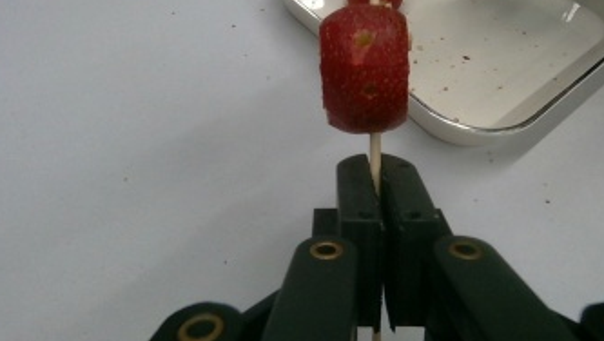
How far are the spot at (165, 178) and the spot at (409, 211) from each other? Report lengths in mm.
about 104 millimetres
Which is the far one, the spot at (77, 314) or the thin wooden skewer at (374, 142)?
the spot at (77, 314)
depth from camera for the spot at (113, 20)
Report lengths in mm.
about 199 millimetres
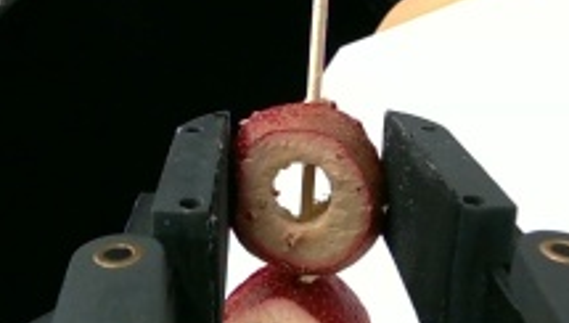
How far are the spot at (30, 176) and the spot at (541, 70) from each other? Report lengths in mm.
about 1040 millimetres
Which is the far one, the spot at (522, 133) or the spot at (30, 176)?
the spot at (30, 176)
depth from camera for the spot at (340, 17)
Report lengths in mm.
about 1486 millimetres
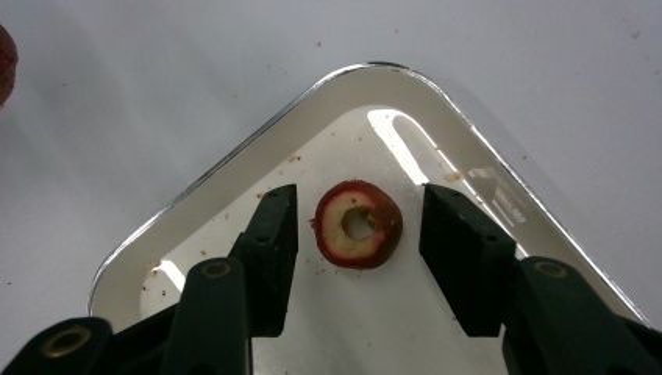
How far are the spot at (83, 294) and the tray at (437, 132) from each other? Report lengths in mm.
about 159 millimetres
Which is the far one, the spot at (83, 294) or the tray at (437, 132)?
the spot at (83, 294)
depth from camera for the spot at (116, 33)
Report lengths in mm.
about 152 millimetres
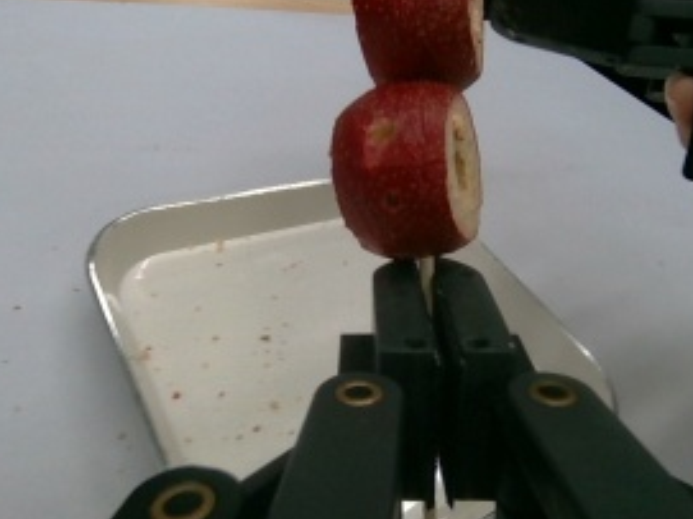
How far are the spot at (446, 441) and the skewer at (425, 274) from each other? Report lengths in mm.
about 30 millimetres
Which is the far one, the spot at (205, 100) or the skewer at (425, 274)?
the spot at (205, 100)
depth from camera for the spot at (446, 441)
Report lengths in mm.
about 81 millimetres
